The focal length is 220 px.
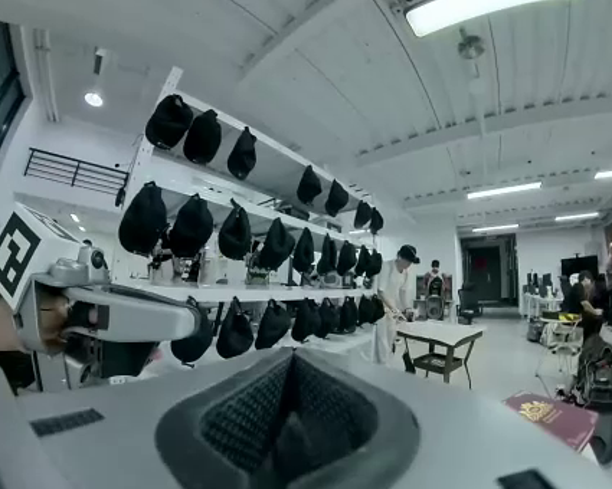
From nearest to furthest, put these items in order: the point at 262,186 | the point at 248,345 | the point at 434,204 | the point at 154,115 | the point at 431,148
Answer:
the point at 154,115, the point at 248,345, the point at 262,186, the point at 431,148, the point at 434,204

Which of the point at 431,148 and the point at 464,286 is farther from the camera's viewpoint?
the point at 464,286

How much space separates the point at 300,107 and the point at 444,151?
6.781 feet

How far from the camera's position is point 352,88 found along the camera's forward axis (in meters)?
1.819

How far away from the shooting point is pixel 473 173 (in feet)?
9.854

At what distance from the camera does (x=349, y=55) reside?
1.453 meters

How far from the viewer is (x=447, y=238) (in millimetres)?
4569

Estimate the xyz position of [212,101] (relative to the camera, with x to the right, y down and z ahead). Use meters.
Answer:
(-1.017, -1.568, 1.996)

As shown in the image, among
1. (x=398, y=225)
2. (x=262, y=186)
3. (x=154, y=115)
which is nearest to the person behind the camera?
(x=154, y=115)

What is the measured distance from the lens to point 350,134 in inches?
99.76

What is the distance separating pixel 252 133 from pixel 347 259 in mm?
1037

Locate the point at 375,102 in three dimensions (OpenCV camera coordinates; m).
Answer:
(0.728, -1.475, 1.972)

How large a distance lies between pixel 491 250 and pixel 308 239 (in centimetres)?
549.2

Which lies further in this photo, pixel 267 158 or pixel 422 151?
pixel 422 151

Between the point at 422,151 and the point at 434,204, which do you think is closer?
the point at 422,151

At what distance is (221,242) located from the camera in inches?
34.70

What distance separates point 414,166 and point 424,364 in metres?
2.774

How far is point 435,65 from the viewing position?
1.396 metres

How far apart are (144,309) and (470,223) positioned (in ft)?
19.964

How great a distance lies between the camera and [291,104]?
82.02 inches

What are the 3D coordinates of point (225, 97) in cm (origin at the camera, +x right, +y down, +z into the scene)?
(-84.6, -156.2, 194.4)

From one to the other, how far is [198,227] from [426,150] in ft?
8.981

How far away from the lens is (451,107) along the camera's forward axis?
1.824m
